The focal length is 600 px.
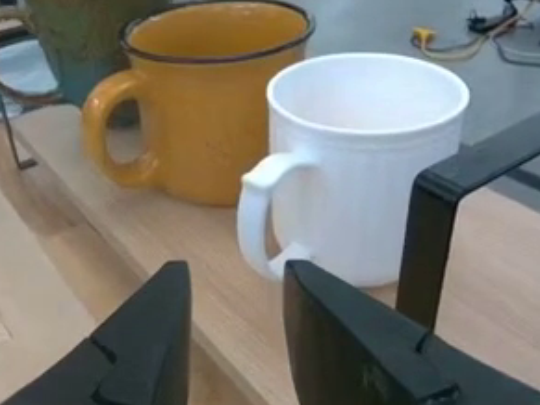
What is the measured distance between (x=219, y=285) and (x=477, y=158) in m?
0.185

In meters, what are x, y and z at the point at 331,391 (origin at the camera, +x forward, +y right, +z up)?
(0.085, 0.008, -0.025)

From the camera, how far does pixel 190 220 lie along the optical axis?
0.352 metres

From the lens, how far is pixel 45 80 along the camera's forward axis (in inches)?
23.42

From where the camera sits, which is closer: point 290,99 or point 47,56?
point 290,99

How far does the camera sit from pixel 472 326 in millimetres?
283

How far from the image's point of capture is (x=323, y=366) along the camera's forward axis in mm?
86

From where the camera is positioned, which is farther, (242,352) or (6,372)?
(6,372)

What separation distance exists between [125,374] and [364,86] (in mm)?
260

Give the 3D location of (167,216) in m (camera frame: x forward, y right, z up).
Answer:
(0.354, -0.061, -0.008)

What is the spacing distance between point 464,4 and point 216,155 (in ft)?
11.687

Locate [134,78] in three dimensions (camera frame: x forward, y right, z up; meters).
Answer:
(0.328, -0.076, 0.069)

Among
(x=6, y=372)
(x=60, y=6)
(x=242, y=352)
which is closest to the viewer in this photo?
(x=242, y=352)

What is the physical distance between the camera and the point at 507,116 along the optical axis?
248.4 centimetres

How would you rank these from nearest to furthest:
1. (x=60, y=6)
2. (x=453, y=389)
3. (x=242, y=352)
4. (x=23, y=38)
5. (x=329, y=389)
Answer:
(x=453, y=389)
(x=329, y=389)
(x=242, y=352)
(x=60, y=6)
(x=23, y=38)

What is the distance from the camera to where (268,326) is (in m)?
0.280

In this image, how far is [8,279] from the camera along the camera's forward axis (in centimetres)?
37.2

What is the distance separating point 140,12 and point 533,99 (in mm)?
2497

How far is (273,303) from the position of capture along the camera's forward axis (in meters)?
0.293

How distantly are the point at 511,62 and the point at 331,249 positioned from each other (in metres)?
2.941

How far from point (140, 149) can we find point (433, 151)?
21.9 cm

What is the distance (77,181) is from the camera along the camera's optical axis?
393 millimetres

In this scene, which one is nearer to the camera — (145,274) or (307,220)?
(307,220)
